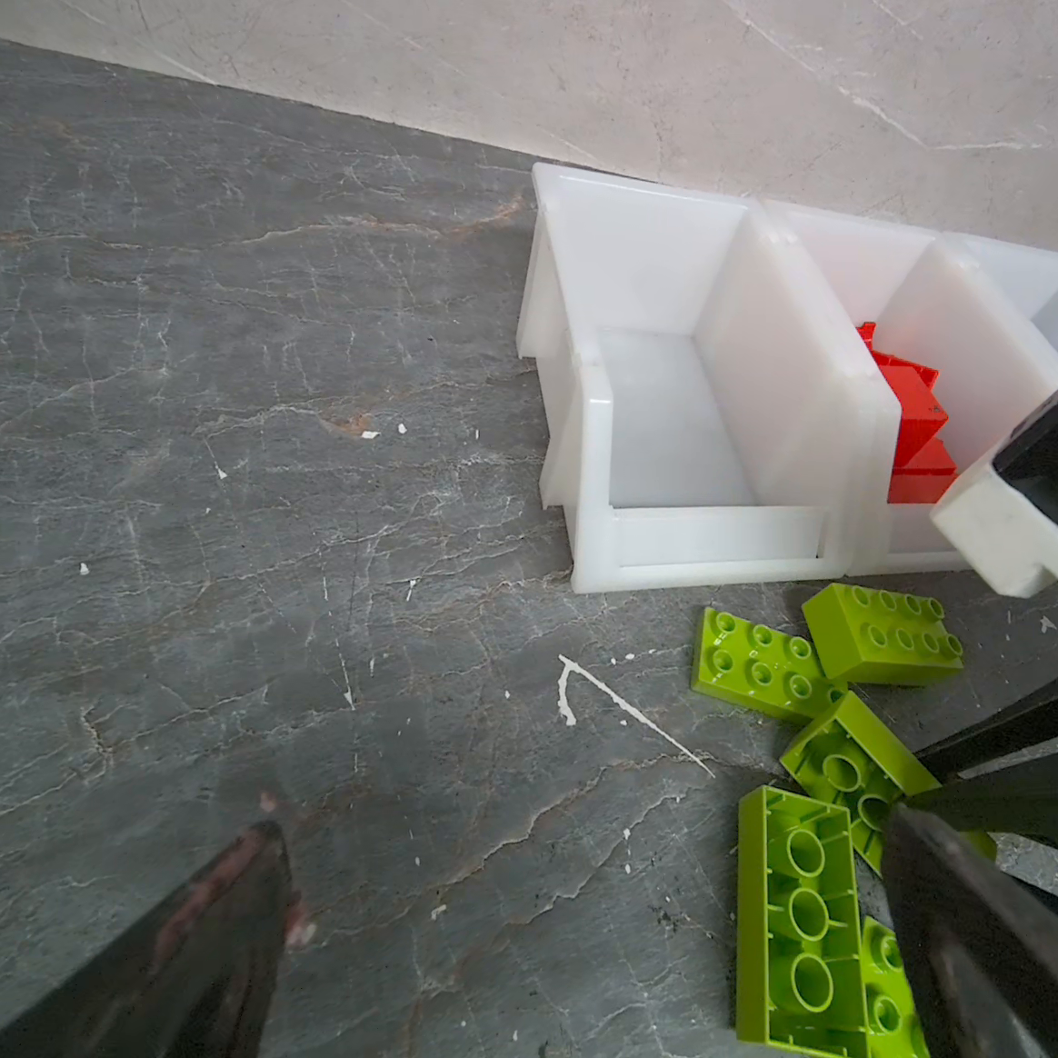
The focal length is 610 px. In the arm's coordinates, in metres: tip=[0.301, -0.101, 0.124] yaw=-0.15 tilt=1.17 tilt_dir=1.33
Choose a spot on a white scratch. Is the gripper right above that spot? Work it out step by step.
White scratch: pixel (569, 668)
Going straight down, the gripper lands at: (503, 963)
Offset right in the image ≈ 0.016 m
Offset up in the image ≈ 0.087 m
Image right, in the arm's axes = (cos(yaw), sin(yaw)) = (cos(-0.15), sin(-0.15)) = (0.989, -0.149)
Image up, in the arm's axes = (-sin(yaw), cos(yaw)) = (0.149, 0.989)
Move = offset right × image right + offset up × image up = 0.016 × (0.989, -0.149) + 0.087 × (0.149, 0.989) = (0.029, 0.084) m
Goal = tip + move = (0.301, -0.101) + (0.029, 0.084) = (0.330, -0.017) m
Length of the move = √(0.029² + 0.084²) = 0.089 m
Lined up (within 0.02 m)? 0.089 ≥ 0.02, so no
